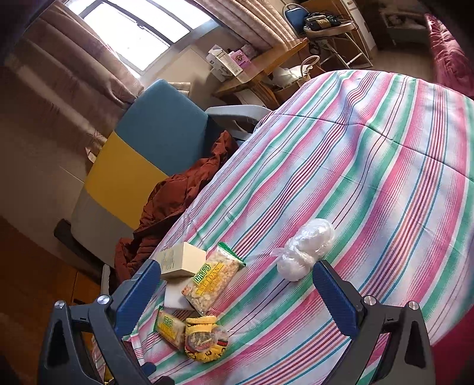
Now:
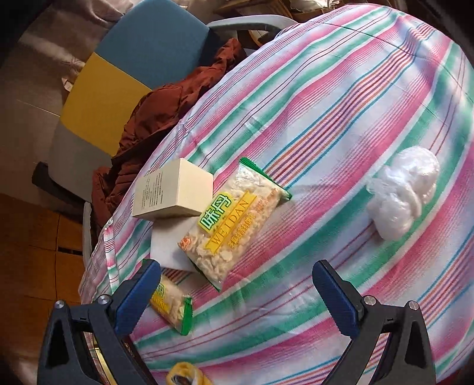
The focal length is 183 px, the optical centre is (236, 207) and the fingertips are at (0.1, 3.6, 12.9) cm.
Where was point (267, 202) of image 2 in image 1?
[230, 267]
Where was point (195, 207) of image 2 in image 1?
[192, 270]
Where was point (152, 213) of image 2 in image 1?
[166, 274]
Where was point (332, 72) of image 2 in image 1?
[279, 169]
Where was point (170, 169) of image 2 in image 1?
[179, 248]
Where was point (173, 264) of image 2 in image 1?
[178, 306]
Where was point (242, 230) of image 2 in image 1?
[215, 283]
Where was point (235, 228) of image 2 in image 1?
[211, 282]
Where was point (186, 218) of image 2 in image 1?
[187, 277]
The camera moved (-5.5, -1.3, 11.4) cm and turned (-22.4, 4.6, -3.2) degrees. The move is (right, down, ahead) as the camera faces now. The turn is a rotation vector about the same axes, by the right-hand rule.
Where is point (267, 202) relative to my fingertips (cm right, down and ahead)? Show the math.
Same point in image 1: (230, 267)
Lens distortion: small
With the camera's turn undone = (230, 267) rotated by (22.4, -4.6, 3.2) degrees = (214, 193)
Shift in x = 214 - 267 = -53 px
Pixels from centre = 214 - 236 = -22 px
Depth = (focal length × move right - pixels from centre × move ahead) / shift = (183 × (-5.5) - (-22) × 11.4) / (-53) = (-1006.5 - (-250.8)) / (-53) = -755.7 / (-53) = 14.3 cm
Right of the camera = (x - centre x) × depth / focal length = (267 - 236) × 14.3 / 183 = 2.4 cm
Down from the camera = (y - centre y) × depth / focal length = (202 - 207) × 14.3 / 183 = -0.4 cm
From the fingertips = (right, down, depth) - fingertips = (2.4, -0.4, 14.3) - (0.1, 3.6, 12.9) = (2.3, -4.0, 1.4) cm
If I closed now, would that point be between the fingertips? no
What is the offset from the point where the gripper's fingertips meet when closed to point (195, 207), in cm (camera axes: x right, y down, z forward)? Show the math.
Same point in image 1: (192, 270)
Lens distortion: too large to triangulate
Depth ≈ 17.7 cm
Right of the camera = (x - centre x) × depth / focal length = (195 - 236) × 17.7 / 183 = -4.0 cm
Down from the camera = (y - centre y) × depth / focal length = (207 - 207) × 17.7 / 183 = 0.0 cm
From the fingertips = (right, down, depth) - fingertips = (-4.0, 0.0, 17.7) - (0.1, 3.6, 12.9) = (-4.1, -3.6, 4.8) cm
If I closed now, would that point be between the fingertips? no
